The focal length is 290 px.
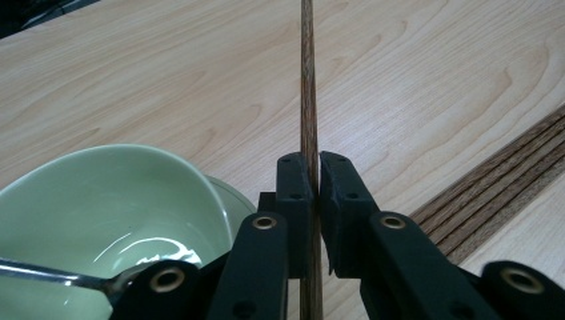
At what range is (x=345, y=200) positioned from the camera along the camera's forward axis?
7.4 cm

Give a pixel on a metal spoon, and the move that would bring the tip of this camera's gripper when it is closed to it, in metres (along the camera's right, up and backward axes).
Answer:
(60,275), offset (-0.109, -0.044, -0.015)

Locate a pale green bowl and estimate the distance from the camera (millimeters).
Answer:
(100, 200), 150 millimeters

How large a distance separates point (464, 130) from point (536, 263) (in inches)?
3.71

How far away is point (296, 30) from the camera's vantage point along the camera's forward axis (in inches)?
10.87

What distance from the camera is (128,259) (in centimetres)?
16.5

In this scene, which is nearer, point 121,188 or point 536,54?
point 121,188

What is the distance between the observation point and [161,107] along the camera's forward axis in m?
0.237

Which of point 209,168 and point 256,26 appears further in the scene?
point 256,26

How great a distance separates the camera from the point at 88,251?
0.517ft

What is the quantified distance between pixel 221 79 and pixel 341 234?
8.17 inches

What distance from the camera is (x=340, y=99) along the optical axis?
0.231 meters

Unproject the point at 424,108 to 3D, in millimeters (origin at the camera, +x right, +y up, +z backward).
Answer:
(109, 40, -222)

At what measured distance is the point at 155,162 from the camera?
135 mm

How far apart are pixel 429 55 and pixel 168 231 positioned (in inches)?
9.82

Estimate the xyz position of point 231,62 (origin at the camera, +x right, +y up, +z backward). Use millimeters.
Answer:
(-47, 88, -260)

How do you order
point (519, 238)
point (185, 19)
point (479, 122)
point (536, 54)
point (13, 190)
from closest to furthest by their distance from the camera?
point (13, 190) < point (519, 238) < point (479, 122) < point (536, 54) < point (185, 19)

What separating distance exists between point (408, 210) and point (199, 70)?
20.4 cm

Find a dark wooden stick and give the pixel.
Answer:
[307,80]

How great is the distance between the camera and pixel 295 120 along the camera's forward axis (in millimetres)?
223
